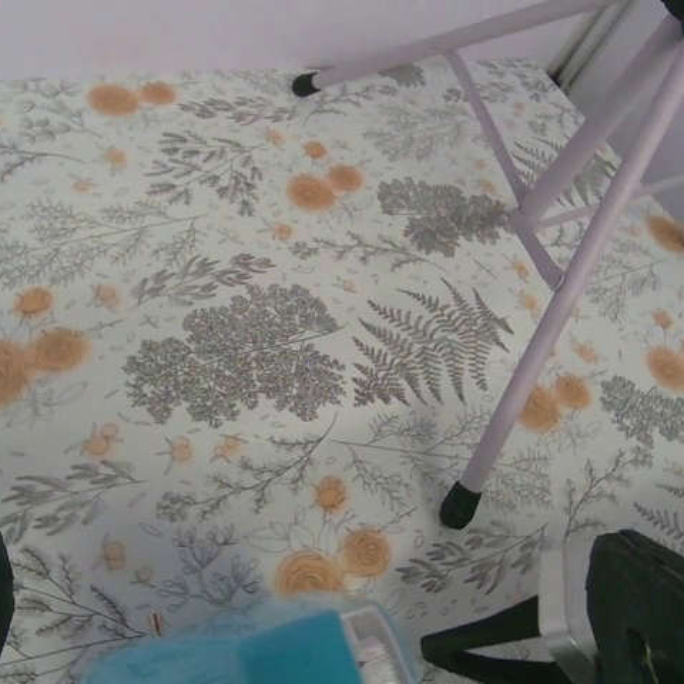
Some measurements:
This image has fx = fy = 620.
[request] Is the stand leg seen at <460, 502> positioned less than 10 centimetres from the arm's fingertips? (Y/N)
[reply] N
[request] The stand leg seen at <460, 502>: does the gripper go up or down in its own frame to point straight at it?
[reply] down
